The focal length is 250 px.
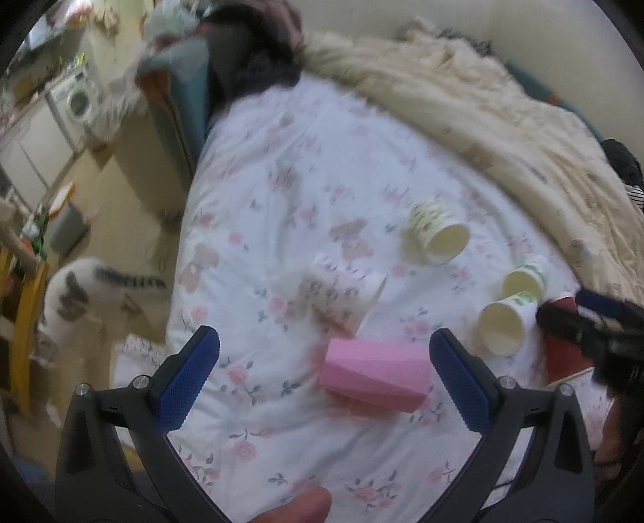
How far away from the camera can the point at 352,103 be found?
527mm

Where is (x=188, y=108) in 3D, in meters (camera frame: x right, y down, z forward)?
(-0.228, -0.253, 0.315)

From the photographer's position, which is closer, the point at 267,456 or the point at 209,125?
the point at 267,456

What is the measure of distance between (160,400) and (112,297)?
1.033 m

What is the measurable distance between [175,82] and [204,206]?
0.216m

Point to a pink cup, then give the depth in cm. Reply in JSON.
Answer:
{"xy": [374, 371], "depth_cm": 18.8}

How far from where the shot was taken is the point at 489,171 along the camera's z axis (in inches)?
15.67

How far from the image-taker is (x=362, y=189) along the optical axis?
371 millimetres

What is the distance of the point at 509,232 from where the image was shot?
1.120 ft

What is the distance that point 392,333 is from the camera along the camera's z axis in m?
0.261

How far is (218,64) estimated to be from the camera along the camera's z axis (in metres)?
0.371

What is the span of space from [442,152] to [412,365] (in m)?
0.446

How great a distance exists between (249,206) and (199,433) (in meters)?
0.284

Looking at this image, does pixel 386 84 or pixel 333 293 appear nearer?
pixel 333 293

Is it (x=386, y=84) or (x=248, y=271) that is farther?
(x=386, y=84)

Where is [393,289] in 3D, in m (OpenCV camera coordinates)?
(0.084, 0.037, 0.288)

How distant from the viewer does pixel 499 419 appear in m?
0.047

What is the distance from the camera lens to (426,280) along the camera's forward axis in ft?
0.976
